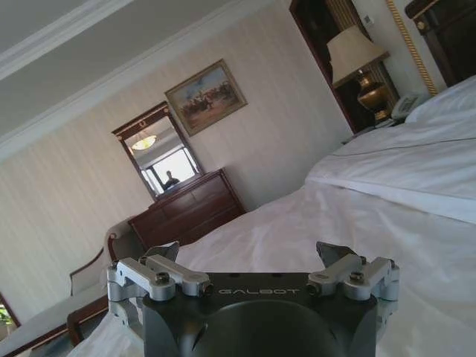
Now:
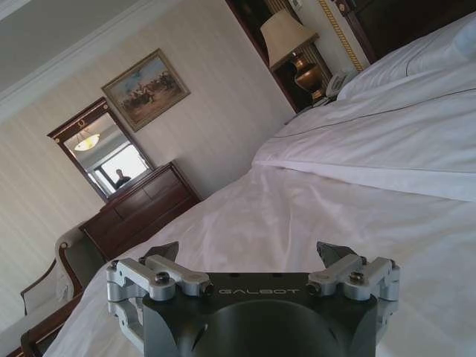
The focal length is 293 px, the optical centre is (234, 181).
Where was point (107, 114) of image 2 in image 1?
[166, 117]
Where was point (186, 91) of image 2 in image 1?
[243, 102]
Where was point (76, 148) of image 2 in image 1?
[133, 146]
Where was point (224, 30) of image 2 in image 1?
[287, 45]
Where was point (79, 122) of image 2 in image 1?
[141, 122]
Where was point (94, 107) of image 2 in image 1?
[156, 110]
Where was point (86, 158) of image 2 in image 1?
[142, 156]
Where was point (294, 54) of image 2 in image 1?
[361, 72]
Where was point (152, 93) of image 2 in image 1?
[211, 101]
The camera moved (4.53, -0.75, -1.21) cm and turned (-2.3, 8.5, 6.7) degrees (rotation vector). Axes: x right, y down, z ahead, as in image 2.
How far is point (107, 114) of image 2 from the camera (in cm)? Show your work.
Same point in image 1: (166, 117)
Lens distortion: small
Corrected for the turn = (166, 117) rotated by (2.3, -8.5, -6.7) degrees = (109, 113)
Shift in x = 109 − 107 = 2 px, too small to triangulate
Estimated depth ≈ 328.0 cm
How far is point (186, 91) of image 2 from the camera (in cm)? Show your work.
Same point in image 1: (243, 102)
Lens distortion: small
Corrected for the turn = (243, 102) rotated by (2.3, -8.5, -6.7) degrees = (189, 91)
Shift in x = 189 − 186 = 3 px, too small to triangulate
Estimated depth ≈ 340.8 cm
